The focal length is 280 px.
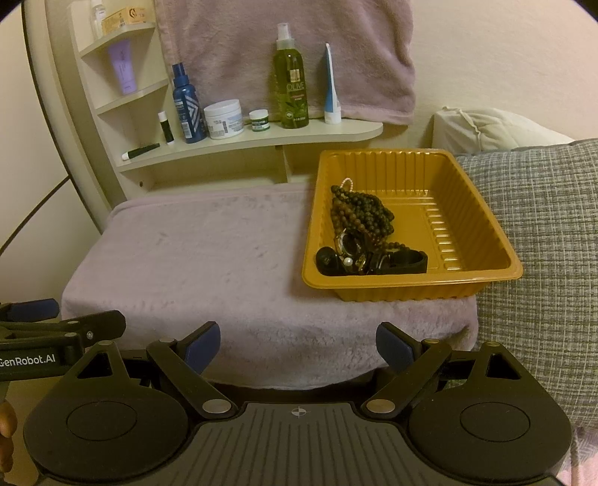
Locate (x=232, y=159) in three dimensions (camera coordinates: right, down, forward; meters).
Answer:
(-0.137, -0.199, 0.533)

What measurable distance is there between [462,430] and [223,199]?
0.471m

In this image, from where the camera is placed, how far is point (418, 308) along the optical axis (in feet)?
0.883

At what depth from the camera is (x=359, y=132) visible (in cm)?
38.8

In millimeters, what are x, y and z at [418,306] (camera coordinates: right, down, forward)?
(125, 53, 271)

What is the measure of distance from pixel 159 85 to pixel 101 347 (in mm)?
499

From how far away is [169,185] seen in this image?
0.558 metres

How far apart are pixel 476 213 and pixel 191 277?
1.196ft

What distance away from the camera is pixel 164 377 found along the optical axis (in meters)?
0.066

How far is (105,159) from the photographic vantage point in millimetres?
528

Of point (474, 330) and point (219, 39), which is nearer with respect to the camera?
point (474, 330)

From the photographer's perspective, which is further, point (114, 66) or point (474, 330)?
point (114, 66)

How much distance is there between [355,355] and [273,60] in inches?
18.01

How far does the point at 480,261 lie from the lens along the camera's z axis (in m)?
0.268

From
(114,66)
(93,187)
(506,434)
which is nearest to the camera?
(506,434)

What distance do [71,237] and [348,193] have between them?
0.661 metres

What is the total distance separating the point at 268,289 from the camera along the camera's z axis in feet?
1.026

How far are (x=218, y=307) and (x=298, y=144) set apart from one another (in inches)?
12.99

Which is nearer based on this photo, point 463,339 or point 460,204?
point 463,339

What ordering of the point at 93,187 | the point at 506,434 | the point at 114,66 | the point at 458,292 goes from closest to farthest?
1. the point at 506,434
2. the point at 458,292
3. the point at 114,66
4. the point at 93,187

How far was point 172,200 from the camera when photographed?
486mm

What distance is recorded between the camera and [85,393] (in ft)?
0.157

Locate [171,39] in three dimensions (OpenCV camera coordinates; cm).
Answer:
(-22.6, -38.4, 33.7)
